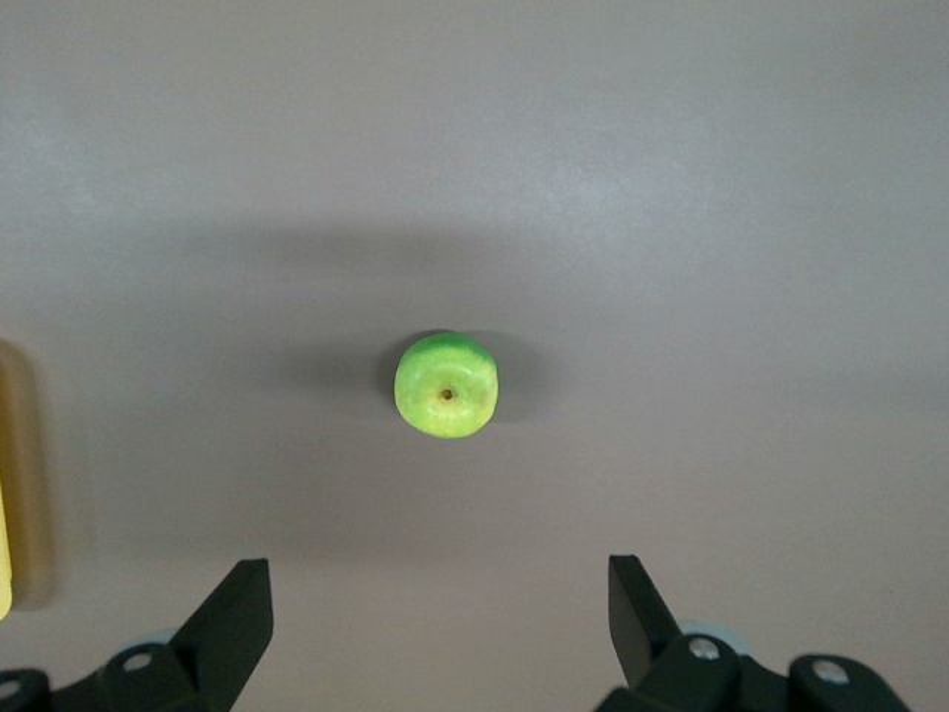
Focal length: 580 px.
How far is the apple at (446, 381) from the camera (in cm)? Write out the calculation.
True size ≈ 7.9 cm
Opposite edges: (446, 333), (446, 438)
Size in the image = 438 − 333 = 105 px
Depth = focal length × true size / size in the image = 580 × 7.9 / 105 = 43.6 cm
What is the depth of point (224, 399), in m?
0.49
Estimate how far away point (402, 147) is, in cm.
43.7
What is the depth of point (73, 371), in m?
0.49
